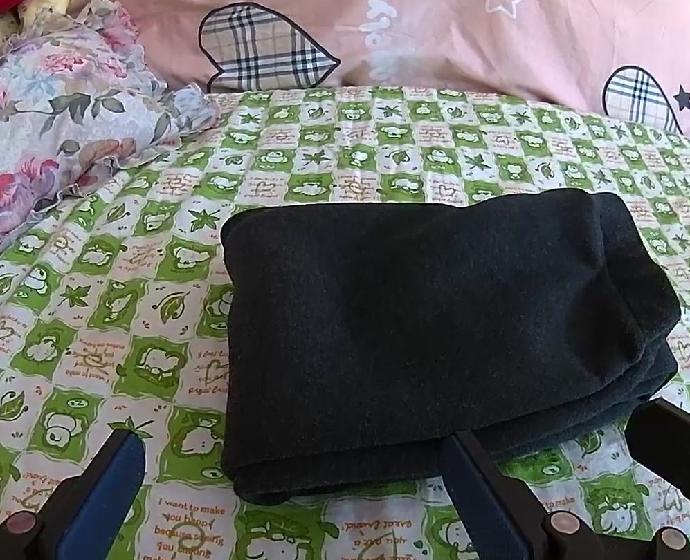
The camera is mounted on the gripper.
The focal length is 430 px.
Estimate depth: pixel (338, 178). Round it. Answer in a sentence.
Measured from the camera, pixel (338, 178) is 37 centimetres away.

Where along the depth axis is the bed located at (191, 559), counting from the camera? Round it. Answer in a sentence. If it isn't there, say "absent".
By my estimate, the bed located at (191, 559) is 14 centimetres from the camera.

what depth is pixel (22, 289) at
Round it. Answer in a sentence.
The z-distance from the camera to pixel (22, 289) is 24 centimetres.

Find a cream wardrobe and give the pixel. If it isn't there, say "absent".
absent

